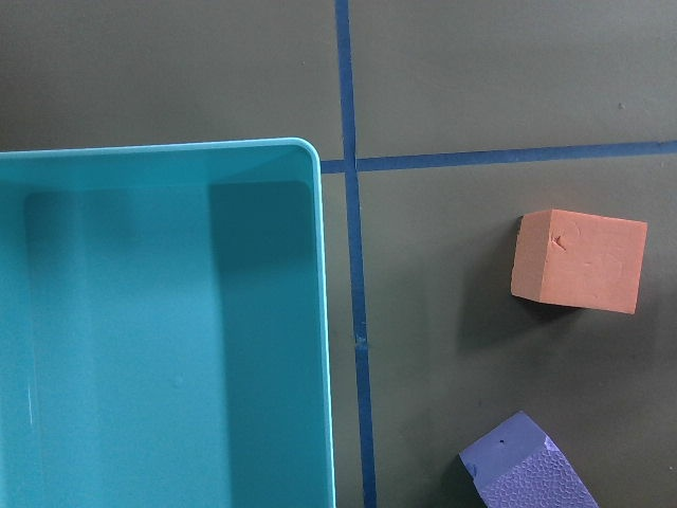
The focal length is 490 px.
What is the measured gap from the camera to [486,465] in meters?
0.35

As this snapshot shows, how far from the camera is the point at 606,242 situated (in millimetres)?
317

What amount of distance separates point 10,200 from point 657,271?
19.25 inches

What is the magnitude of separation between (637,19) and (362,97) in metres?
0.22

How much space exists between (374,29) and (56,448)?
404mm

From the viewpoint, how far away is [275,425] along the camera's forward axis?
380mm

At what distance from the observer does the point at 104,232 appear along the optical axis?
14.74 inches

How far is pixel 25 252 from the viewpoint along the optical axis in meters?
0.37

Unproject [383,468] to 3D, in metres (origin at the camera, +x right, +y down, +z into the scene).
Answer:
(0.034, 0.164, 0.382)

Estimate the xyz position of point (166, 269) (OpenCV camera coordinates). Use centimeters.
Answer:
(-13.1, 0.9, 37.5)

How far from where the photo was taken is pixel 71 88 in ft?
1.22

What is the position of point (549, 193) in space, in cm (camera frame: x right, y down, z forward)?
(16.0, -4.9, 37.4)

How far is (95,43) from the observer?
0.37m

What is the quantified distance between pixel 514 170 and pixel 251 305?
8.86 inches

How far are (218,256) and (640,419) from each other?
1.146ft

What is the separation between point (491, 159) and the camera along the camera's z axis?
37.3 cm

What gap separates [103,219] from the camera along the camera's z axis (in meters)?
0.37
